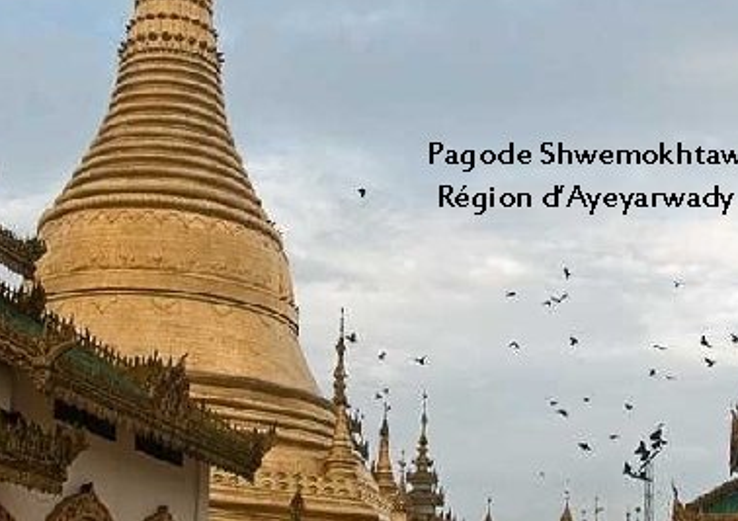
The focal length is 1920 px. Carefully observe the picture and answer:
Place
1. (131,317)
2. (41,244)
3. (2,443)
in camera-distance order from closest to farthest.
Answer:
(2,443), (41,244), (131,317)

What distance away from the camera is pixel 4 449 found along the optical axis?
75.4 feet

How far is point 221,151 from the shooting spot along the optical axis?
5165 centimetres

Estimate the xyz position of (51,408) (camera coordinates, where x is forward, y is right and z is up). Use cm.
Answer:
(2655, -434, -203)

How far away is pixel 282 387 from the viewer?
161ft

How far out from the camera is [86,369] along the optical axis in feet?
87.5

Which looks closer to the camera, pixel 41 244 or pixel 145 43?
pixel 41 244

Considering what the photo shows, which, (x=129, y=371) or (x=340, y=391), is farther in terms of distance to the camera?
(x=340, y=391)

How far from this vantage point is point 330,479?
48.7m

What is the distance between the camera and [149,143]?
50457 mm

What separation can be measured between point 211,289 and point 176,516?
59.0ft

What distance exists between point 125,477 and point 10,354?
5724 millimetres

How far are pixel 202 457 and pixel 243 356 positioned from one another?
1683 centimetres

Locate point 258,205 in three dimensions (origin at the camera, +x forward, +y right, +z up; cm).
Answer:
(5216, -298, 148)

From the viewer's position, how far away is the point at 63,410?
2724cm

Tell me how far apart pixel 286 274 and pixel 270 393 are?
191 inches

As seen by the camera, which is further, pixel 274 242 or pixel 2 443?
pixel 274 242

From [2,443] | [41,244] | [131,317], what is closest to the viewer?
[2,443]

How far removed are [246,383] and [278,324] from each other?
3174mm

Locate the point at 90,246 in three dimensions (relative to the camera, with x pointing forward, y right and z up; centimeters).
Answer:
(4944, -711, 35)

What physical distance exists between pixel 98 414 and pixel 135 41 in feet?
87.9

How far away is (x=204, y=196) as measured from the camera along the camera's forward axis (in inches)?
1977

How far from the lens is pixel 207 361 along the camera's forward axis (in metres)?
48.0
